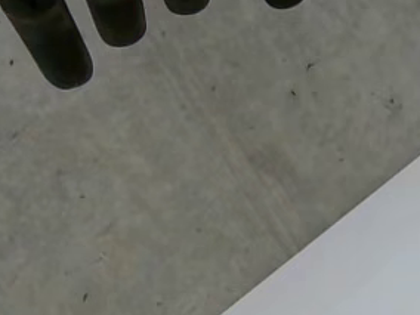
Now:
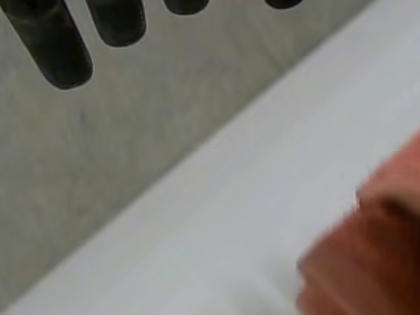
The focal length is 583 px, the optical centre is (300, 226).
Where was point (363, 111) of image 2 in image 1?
[388, 302]
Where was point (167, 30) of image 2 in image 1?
[180, 209]
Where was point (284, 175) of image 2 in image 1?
out of view
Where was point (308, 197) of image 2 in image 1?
out of view
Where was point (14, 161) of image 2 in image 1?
out of view
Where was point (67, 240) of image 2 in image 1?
out of view
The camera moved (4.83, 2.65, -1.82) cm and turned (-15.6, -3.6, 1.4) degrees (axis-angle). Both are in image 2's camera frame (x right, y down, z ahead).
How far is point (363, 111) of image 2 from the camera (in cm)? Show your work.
Match in image 1: (388, 302)
Lens distortion: small
Without the rotation = (388, 302) rotated by (15.6, 3.6, -1.4) degrees = (426, 140)
Shift in x = 426 − 363 = 63 px
Pixels from centre = 426 − 300 = 126 px
Depth = (focal length × move right − pixels from centre × move ahead) / shift = (583 × 4.83 − 126 × (-1.82)) / 63 = (2815.89 − (-229.32)) / 63 = 3045.21 / 63 = 48.3 cm
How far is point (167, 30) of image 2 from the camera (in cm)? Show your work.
Match in image 1: (180, 209)
Lens distortion: small
Without the rotation = (180, 209) rotated by (15.6, 3.6, -1.4) degrees = (211, 49)
Shift in x = 211 − 167 = 44 px
Pixels from centre = 211 − 300 = -89 px
Depth = (focal length × move right − pixels from centre × move ahead) / shift = (583 × 4.83 − (-89) × (-1.82)) / 44 = (2815.89 − 161.98) / 44 = 2653.91 / 44 = 60.3 cm
